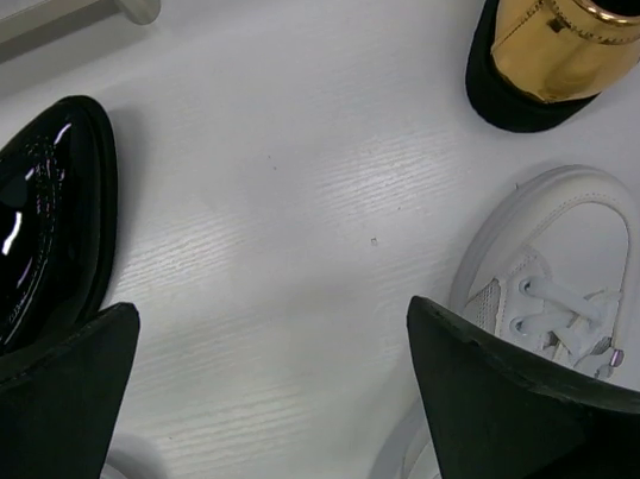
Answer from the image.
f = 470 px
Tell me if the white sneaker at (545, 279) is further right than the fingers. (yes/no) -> Yes
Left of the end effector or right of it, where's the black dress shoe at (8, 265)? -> left
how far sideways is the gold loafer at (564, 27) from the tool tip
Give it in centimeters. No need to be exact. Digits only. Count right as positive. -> 12
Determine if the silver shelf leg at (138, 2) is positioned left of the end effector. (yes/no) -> Yes
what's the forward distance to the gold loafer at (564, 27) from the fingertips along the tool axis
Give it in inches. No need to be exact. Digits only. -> 4
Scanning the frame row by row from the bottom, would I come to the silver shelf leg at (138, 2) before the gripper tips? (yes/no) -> No
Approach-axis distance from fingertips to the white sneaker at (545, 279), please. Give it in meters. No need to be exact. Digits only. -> 0.05
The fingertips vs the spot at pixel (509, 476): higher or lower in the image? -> Higher
